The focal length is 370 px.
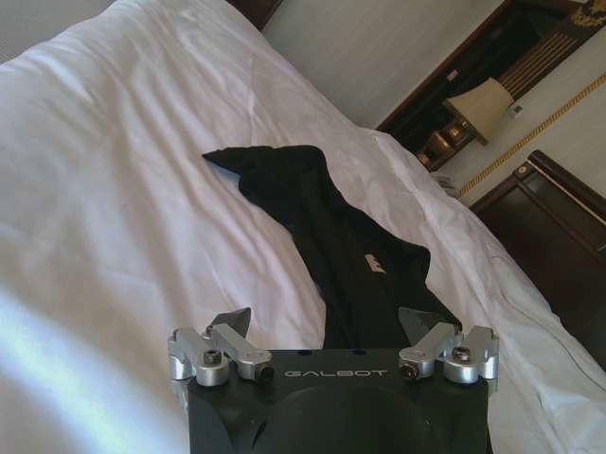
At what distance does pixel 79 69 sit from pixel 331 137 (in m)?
0.778

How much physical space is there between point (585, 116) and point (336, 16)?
2.091 metres

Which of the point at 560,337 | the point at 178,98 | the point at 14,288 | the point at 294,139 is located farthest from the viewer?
the point at 560,337

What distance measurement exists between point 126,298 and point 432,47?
12.804ft

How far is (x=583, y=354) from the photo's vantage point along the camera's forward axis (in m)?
0.998

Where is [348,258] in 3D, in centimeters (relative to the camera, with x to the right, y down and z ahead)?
(6.9, 4.1, 58.8)

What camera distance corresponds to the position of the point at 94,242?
0.293 meters

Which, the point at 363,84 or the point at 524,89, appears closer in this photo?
the point at 524,89

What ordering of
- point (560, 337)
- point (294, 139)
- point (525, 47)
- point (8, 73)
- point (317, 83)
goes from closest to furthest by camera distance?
point (8, 73) < point (294, 139) < point (560, 337) < point (525, 47) < point (317, 83)

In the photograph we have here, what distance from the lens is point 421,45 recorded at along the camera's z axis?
345.8 cm

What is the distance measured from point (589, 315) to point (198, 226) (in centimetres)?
196.1

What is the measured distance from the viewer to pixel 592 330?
5.445ft

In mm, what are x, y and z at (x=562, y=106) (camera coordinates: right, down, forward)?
(1631, -801, 2338)

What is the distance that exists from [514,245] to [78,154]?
226.7cm

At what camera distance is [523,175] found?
7.405ft

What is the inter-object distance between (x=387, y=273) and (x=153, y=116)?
1.525ft

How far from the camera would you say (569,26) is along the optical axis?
2.565 m

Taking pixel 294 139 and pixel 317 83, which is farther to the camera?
pixel 317 83

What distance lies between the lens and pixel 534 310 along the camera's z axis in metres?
1.122

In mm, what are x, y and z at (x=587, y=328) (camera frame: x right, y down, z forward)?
(1281, 436, 1678)

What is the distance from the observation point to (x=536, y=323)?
1033 mm

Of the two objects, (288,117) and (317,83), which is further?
(317,83)

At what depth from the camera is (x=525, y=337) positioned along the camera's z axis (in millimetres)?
956
